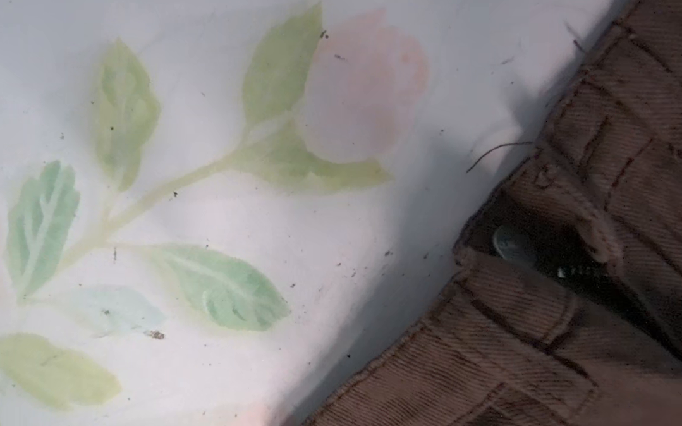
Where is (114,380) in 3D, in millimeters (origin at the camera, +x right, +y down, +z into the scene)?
(-88, 60, 146)

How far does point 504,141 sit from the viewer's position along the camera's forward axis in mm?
167

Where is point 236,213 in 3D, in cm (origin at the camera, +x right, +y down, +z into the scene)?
(-3.8, 0.1, 15.0)

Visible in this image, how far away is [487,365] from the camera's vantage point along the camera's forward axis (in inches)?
5.74

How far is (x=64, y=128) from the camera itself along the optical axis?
0.446 feet

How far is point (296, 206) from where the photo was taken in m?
0.15

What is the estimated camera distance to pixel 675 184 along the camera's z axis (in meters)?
0.17

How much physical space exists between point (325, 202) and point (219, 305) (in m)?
0.05

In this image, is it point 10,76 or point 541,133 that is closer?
point 10,76

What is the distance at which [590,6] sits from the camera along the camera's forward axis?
16.7cm

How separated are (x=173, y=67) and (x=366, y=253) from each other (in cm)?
9.0

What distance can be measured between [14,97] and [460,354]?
0.17 metres

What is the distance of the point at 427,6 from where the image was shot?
0.515 feet

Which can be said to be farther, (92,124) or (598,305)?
(598,305)

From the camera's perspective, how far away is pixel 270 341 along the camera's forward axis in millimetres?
157

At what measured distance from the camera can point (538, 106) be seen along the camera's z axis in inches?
6.61

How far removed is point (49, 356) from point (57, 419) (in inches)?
0.99

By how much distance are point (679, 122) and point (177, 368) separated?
0.19m

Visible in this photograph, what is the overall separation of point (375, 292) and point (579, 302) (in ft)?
0.22

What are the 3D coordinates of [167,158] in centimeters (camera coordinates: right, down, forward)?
(-6.1, -1.7, 14.3)

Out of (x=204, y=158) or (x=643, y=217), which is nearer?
(x=204, y=158)
